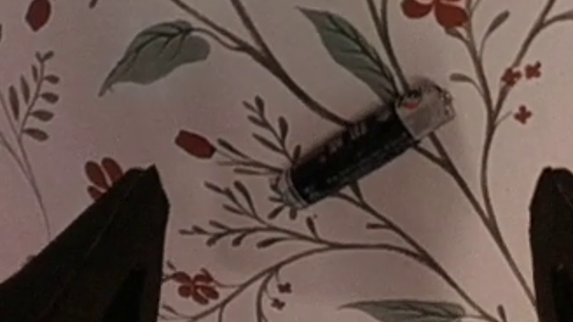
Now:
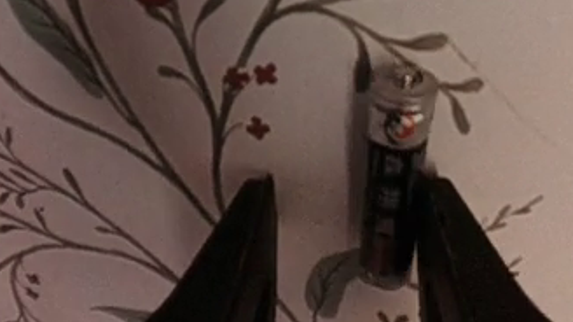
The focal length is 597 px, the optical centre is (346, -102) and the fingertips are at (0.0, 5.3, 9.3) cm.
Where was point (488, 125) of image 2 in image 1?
out of view
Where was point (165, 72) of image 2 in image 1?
[455, 78]
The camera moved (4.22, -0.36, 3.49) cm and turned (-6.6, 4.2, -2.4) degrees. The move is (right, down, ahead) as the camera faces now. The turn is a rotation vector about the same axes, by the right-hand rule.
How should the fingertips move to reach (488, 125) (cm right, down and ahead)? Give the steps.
Same point in image 1: out of view, so can't triangulate
Depth ≈ 9.1 cm
Right of the camera ≈ 2.3 cm
Down from the camera ≈ 3.7 cm
From the fingertips = (right, down, depth) − fingertips = (2.3, 3.7, 9.1) − (0.0, 5.3, 9.3) = (2.3, -1.6, -0.2) cm
Between the fingers? maybe
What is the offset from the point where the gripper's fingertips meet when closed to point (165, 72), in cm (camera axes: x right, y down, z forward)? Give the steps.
Same point in image 1: (455, 78)
Lens distortion: large, but it mostly cancels out here
Without the rotation = (455, 78) rotated by (6.6, -4.2, 2.4) degrees = (402, 7)
Parallax in x = 402 − 165 = 237 px
Pixels from centre = 402 − 346 = 56 px
Depth = (focal length × move right − pixels from centre × move ahead) / parallax = (597 × 4.22 − 56 × 3.49) / 237 = (2519.34 − 195.44) / 237 = 2323.9 / 237 = 9.8 cm
Right of the camera ≈ -3.2 cm
Down from the camera ≈ 3.0 cm
From the fingertips = (right, down, depth) − fingertips = (-3.2, 3.0, 9.8) − (0.0, 5.3, 9.3) = (-3.2, -2.3, 0.5) cm
Between the fingers? no
